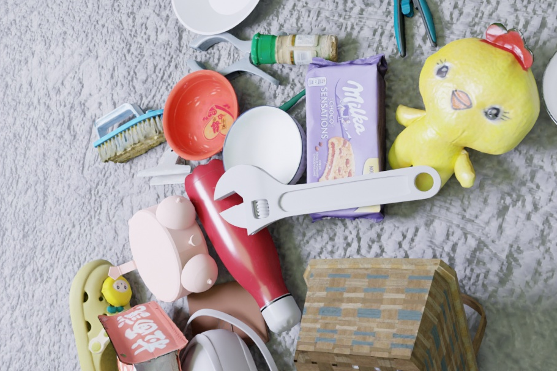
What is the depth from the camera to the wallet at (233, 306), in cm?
76.2
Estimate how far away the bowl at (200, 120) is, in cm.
80.5
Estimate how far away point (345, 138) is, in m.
0.66
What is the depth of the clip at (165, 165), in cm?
84.0
